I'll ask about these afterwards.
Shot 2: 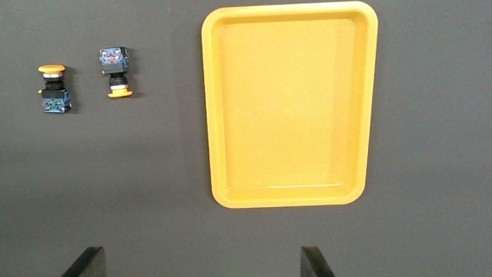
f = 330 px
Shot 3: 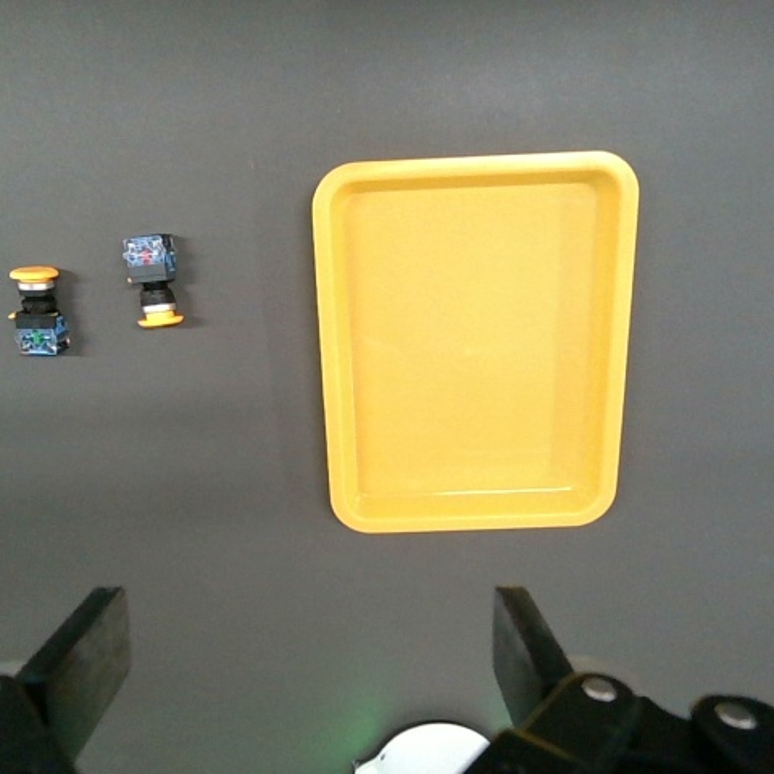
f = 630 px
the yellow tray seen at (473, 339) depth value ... 56.5 centimetres
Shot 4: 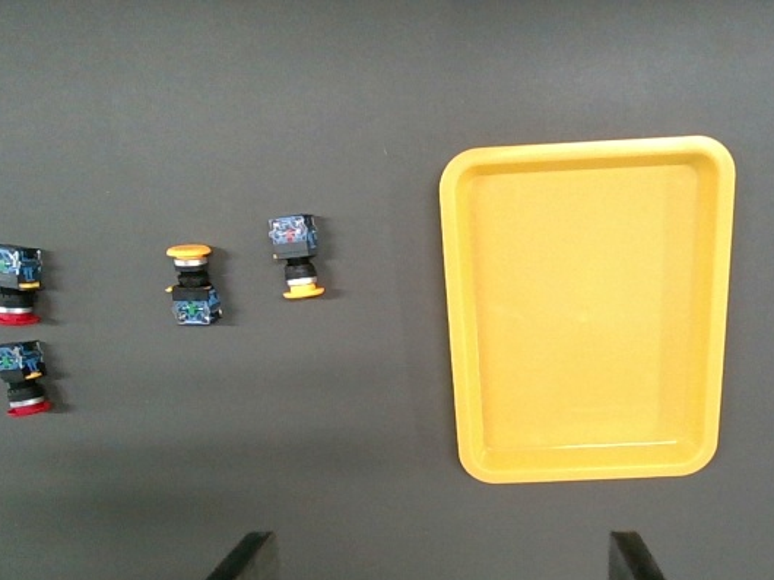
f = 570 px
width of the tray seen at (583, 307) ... 26.6 centimetres
